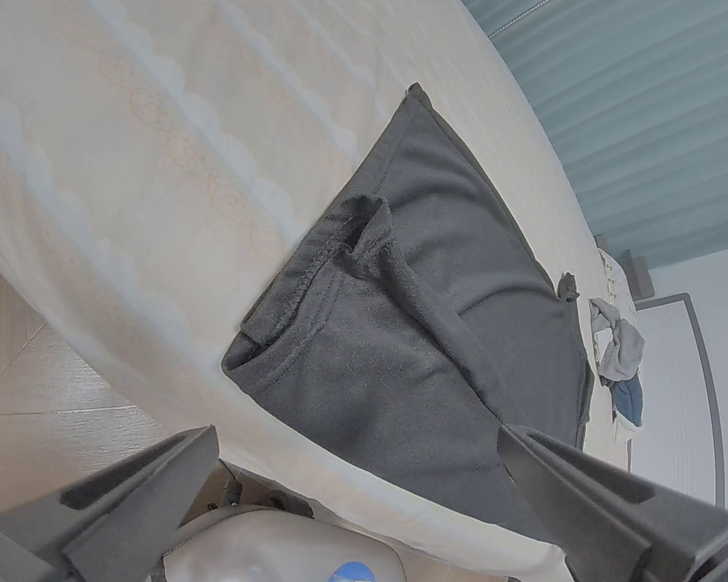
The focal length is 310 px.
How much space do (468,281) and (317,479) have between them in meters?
0.185

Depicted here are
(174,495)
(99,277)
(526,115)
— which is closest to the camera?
(174,495)

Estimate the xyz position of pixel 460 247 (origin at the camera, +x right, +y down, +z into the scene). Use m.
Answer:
(0.082, -0.037, 0.255)

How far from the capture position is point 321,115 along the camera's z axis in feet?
0.597

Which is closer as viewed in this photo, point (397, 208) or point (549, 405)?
point (397, 208)

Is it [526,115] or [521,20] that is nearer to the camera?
[526,115]

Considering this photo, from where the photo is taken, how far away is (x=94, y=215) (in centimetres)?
9.5

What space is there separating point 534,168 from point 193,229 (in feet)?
2.391

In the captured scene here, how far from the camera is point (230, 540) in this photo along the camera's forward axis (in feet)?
0.804

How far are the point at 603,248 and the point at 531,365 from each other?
1.940 metres

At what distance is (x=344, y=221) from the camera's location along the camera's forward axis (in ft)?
0.543

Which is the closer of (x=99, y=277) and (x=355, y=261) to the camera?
(x=99, y=277)

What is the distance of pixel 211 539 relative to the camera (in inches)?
9.45

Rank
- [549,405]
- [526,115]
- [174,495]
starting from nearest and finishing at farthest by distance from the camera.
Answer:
[174,495] < [549,405] < [526,115]

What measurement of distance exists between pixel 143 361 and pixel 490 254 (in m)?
0.294

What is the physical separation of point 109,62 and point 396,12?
0.414 meters

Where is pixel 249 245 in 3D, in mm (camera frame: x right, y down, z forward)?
(-53, -21, 134)

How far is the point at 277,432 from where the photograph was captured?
5.39 inches

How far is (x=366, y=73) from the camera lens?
232mm

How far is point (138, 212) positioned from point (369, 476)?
175 millimetres

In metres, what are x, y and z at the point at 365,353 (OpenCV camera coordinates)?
(0.001, 0.032, 0.157)

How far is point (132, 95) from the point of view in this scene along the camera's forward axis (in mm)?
102

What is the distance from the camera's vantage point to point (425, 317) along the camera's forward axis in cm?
18.0
